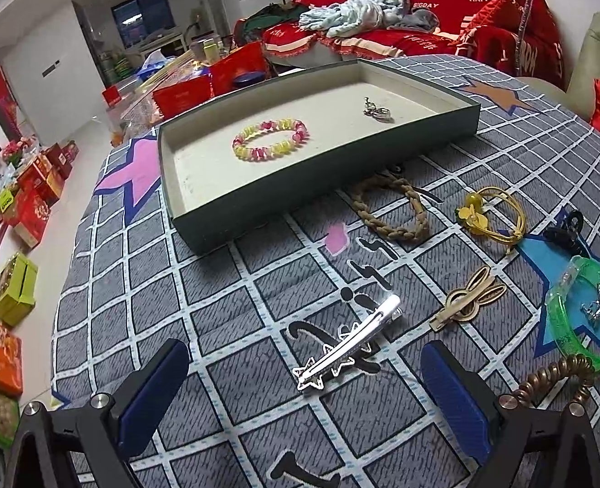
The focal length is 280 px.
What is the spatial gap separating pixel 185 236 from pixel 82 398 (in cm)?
13.3

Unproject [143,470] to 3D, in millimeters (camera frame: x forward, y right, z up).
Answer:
(93, -83, -116)

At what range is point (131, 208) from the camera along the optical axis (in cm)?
24.1

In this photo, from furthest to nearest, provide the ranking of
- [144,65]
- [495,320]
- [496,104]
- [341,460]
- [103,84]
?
[103,84] → [144,65] → [496,104] → [495,320] → [341,460]

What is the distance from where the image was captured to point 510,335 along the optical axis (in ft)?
0.36

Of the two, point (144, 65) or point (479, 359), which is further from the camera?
point (144, 65)

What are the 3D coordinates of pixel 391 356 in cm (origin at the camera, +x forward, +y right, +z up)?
(12.0, 4.3, -5.2)

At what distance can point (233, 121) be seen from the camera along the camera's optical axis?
1.033ft

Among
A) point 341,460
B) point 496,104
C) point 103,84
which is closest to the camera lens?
point 341,460

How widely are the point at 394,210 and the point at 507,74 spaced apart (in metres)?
0.94

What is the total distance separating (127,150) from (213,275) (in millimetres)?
312

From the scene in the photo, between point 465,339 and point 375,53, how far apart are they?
1.40 meters

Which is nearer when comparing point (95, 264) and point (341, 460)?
point (341, 460)

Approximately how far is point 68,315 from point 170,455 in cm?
15.0

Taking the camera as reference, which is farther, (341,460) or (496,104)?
(496,104)

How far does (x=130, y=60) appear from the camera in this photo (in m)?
3.91

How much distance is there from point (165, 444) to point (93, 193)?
0.31m

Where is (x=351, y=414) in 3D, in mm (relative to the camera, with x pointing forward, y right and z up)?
(105, 22, -74)

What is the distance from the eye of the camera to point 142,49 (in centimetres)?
382.6

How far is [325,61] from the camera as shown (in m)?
1.50

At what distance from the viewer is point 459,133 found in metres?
0.22

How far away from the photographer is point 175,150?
0.979 ft

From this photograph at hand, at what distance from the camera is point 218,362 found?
13.0 centimetres
